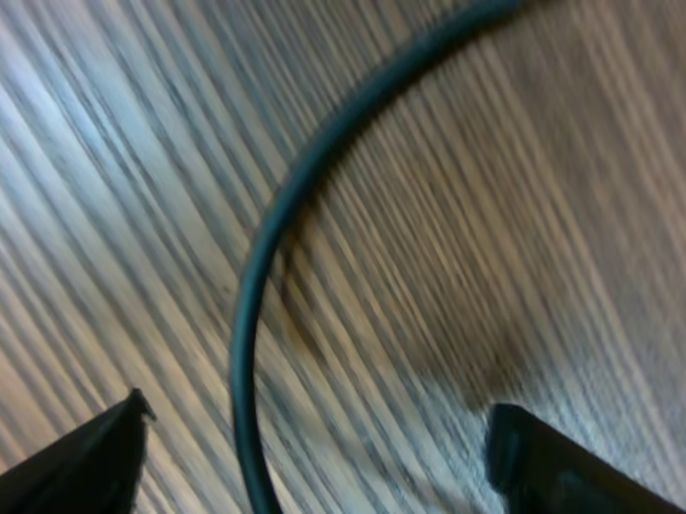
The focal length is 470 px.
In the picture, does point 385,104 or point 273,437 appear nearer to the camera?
point 385,104

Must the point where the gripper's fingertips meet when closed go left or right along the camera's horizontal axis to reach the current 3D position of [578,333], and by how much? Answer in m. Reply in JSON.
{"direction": "right", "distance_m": 0.054}

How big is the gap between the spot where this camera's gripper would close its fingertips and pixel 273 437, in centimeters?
2.7

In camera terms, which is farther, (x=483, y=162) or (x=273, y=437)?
(x=273, y=437)

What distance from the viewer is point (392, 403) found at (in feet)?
0.36

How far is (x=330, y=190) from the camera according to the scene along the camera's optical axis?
0.10 meters

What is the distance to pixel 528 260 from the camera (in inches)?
3.84

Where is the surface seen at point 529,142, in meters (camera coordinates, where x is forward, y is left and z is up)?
(0.092, -0.036, 0.023)

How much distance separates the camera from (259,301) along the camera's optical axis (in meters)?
0.11

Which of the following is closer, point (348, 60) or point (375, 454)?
point (348, 60)

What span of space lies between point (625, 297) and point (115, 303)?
11.5cm

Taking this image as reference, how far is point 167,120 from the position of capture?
0.10 metres

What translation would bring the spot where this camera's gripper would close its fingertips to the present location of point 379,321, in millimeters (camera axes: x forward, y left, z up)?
(10, -12, 20)

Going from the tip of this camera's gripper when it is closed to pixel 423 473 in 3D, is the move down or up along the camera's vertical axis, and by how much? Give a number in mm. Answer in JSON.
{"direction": "down", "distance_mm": 18}

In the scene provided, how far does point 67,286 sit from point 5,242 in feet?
0.07

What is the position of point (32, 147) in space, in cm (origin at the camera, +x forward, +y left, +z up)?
(10.6, 7.4, 2.6)

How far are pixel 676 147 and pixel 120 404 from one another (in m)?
0.12

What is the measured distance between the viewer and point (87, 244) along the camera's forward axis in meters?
0.11

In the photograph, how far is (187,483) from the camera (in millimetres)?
122

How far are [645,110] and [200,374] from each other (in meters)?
0.11

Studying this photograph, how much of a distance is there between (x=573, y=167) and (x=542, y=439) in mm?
51

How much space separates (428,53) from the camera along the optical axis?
0.09m

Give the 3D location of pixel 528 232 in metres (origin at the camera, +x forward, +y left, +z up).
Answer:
(0.096, -0.038, 0.005)

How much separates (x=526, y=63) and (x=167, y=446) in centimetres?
12.3

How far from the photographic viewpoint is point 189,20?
0.10 metres
